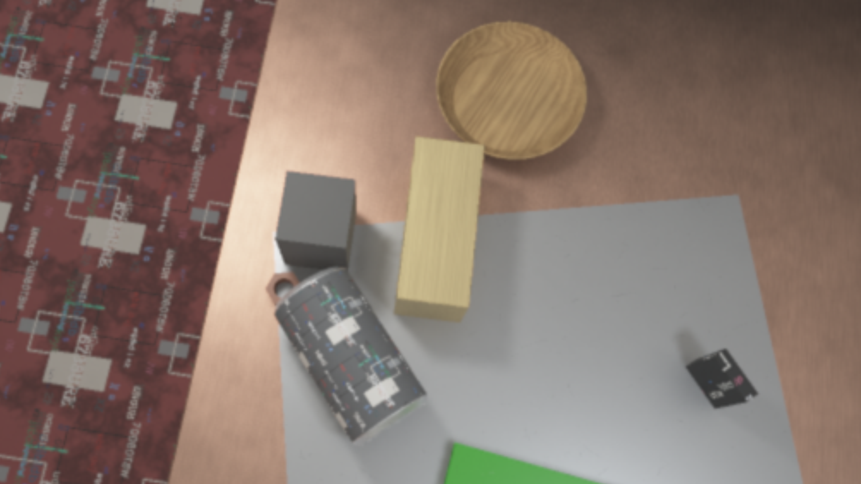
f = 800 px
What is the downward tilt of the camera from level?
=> Roughly 73 degrees
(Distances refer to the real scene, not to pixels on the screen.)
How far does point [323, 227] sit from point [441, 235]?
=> Roughly 9.0 centimeters
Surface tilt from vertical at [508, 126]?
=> Roughly 90 degrees
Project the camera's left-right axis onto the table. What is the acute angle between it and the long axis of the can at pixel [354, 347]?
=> Roughly 56 degrees
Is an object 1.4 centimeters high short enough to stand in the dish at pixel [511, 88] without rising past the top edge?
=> Yes
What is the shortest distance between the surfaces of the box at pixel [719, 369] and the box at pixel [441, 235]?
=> Roughly 18.4 centimeters
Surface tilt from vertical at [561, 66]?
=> Roughly 35 degrees
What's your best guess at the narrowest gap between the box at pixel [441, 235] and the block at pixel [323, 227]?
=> Roughly 4.1 centimeters
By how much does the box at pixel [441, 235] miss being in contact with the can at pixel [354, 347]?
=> Roughly 1.6 centimeters
